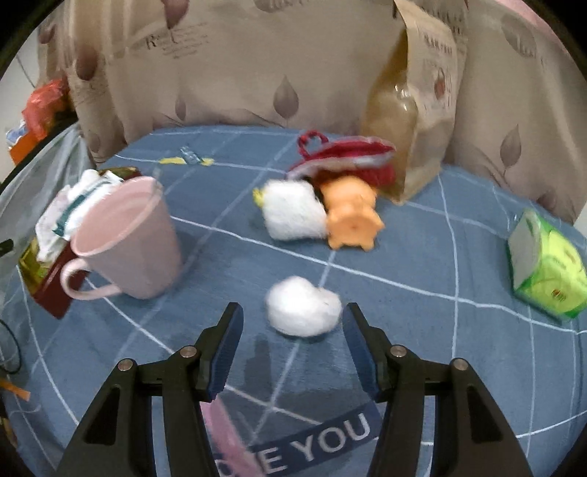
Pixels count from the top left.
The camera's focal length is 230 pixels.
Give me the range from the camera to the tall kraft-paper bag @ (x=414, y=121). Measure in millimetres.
Along the camera's viewing axis, the tall kraft-paper bag @ (x=414, y=121) is 169 millimetres out.
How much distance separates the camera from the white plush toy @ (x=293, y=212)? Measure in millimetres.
The photo places the white plush toy @ (x=293, y=212) at a depth of 183 millimetres.
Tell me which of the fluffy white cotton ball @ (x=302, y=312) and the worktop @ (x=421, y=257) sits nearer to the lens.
Comparing how far the fluffy white cotton ball @ (x=302, y=312) and the worktop @ (x=421, y=257) are from the camera, the nearer is the fluffy white cotton ball.
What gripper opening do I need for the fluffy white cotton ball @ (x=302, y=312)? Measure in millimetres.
A gripper closing on the fluffy white cotton ball @ (x=302, y=312) needs an opening of about 51 millimetres.
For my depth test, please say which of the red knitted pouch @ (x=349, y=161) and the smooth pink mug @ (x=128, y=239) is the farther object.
Out of the red knitted pouch @ (x=349, y=161) and the smooth pink mug @ (x=128, y=239), the one further from the camera is the red knitted pouch.
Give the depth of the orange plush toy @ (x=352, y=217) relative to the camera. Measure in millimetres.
The distance between the lens and the orange plush toy @ (x=352, y=217) is 180 millimetres.
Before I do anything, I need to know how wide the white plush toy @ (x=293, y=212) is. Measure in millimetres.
The white plush toy @ (x=293, y=212) is roughly 53 millimetres across.
